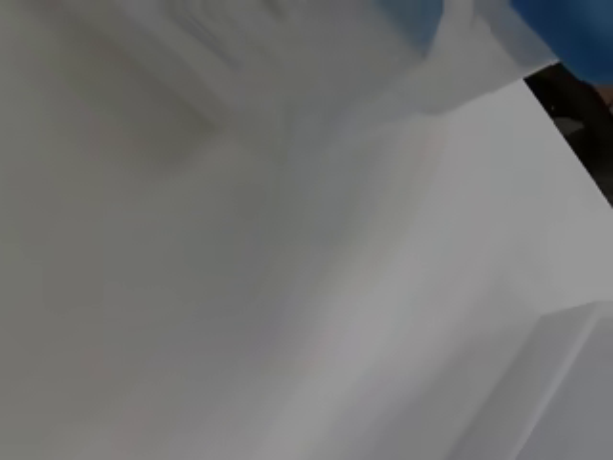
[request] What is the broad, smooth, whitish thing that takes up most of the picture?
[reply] It looks like a plain white surface, though it's unclear exactly what it belongs to.
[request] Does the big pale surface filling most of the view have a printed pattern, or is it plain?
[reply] Plain, with soft shadows
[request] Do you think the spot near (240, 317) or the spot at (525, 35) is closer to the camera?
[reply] The spot at (525, 35)
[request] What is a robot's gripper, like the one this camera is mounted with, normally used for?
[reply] It is normally used for grasping and moving objects.
